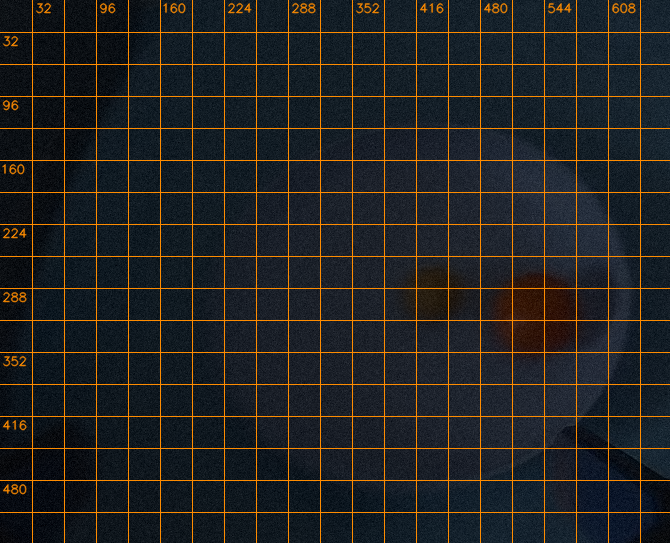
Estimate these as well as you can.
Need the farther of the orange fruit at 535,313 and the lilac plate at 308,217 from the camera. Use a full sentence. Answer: When the orange fruit at 535,313 and the lilac plate at 308,217 are compared by camera distance, the farther is the lilac plate.
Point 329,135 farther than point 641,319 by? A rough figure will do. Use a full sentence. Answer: Along the optical axis, point 329,135 lies beyond point 641,319 by 0.10 metres.
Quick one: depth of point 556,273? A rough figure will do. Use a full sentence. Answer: In camera coordinates, point 556,273 has a depth of 0.33 metres.
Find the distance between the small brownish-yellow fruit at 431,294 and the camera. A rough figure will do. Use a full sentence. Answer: The small brownish-yellow fruit at 431,294 sits 0.33 metres from the camera.
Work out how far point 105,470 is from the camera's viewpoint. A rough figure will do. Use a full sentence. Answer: In camera coordinates, point 105,470 has a depth of 0.33 metres.
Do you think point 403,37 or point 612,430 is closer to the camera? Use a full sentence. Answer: Between point 403,37 and point 612,430, the one closer to the camera is point 612,430.
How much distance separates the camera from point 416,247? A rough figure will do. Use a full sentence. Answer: The camera depth at point 416,247 is 0.36 metres.
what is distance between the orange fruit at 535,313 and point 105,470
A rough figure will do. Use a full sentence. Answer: As the crow flies, the orange fruit at 535,313 to point 105,470 is 0.22 metres.
